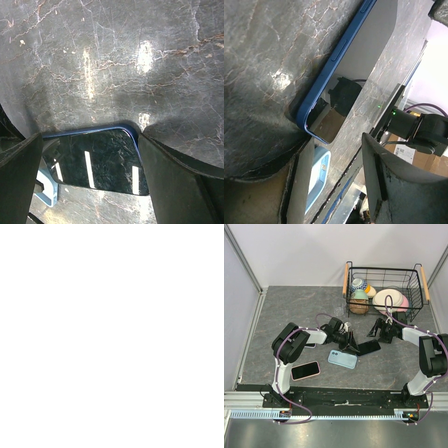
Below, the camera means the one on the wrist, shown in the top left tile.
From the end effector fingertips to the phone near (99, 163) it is 2 inches.
